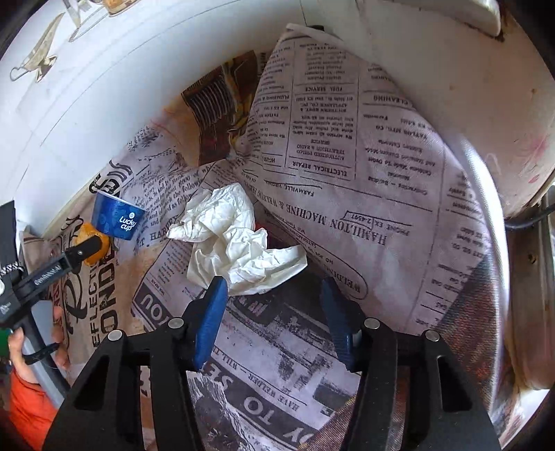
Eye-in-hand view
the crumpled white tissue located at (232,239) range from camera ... 12.4 cm
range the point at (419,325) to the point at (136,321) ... 22.4 cm
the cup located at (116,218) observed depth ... 17.8 cm
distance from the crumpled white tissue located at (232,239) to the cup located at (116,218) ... 14.9 cm
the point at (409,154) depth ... 7.6 cm
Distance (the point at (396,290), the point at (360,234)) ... 3.3 cm
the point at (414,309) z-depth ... 7.9 cm
